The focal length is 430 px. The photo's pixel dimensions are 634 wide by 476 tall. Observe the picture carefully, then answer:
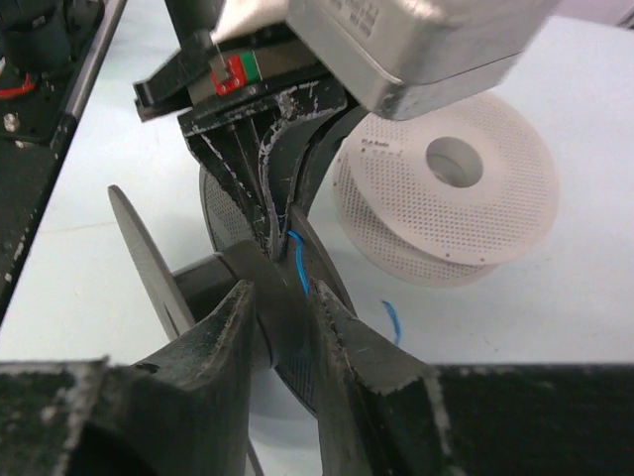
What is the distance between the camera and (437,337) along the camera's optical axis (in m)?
0.395

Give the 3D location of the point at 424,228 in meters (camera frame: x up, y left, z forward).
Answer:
(0.008, -0.088, 0.360)

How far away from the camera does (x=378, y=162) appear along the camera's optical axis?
378mm

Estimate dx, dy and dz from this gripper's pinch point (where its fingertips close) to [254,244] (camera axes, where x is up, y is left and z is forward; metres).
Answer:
(0.014, 0.022, 0.085)

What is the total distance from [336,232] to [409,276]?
8.1cm

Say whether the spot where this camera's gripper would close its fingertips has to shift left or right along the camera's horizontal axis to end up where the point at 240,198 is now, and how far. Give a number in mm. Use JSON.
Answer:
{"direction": "left", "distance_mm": 26}

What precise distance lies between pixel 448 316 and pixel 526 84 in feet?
1.100

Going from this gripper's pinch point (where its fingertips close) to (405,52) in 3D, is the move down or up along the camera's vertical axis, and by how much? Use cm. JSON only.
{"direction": "up", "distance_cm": 5.2}

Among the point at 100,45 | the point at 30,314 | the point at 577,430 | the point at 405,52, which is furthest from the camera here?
the point at 100,45

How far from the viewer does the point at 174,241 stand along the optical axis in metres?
0.381

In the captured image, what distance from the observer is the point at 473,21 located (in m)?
0.074

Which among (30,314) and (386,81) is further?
(30,314)

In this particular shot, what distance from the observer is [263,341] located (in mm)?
220

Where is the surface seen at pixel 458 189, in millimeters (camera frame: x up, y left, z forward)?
(42, -122, 383)

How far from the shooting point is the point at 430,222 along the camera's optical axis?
1.194 feet

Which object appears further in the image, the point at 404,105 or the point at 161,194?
the point at 161,194

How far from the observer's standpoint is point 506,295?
427 millimetres

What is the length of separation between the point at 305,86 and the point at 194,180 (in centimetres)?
30.4

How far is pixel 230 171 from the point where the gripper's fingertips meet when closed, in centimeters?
7.3

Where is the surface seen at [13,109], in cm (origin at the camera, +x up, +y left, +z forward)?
(12.6, 29.7, 39.1)

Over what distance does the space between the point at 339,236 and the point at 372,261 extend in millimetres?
40

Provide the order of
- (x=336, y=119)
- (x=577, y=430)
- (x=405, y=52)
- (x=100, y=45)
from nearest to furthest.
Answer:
(x=577, y=430)
(x=405, y=52)
(x=336, y=119)
(x=100, y=45)

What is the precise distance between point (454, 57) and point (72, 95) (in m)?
0.452

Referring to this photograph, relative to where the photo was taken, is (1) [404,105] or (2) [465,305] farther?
(2) [465,305]

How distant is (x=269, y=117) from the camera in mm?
145

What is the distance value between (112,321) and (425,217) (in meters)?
0.276

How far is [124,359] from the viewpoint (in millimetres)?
333
